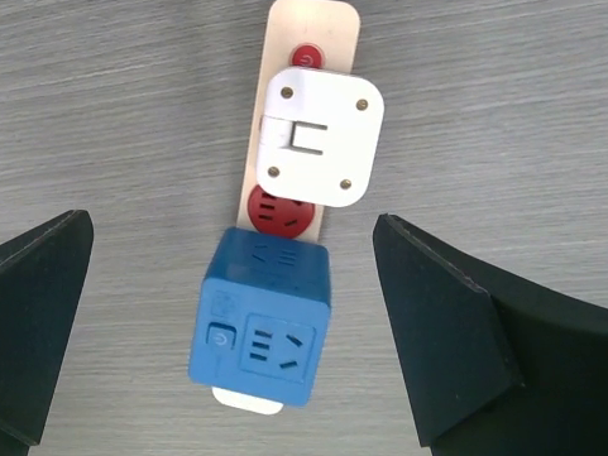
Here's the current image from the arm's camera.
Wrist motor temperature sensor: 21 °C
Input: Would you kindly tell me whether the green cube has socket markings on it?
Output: It does, but the cube is blue, not green.
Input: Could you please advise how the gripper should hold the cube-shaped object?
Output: Gently, by two opposite sides.
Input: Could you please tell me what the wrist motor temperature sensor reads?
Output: The wrist motor temperature sensor reads 21 °C.
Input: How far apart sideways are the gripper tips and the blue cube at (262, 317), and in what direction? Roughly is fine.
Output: Right 13 mm.
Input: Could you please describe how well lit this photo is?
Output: The scene is evenly and fairly brightly lit, with most things clearly visible.
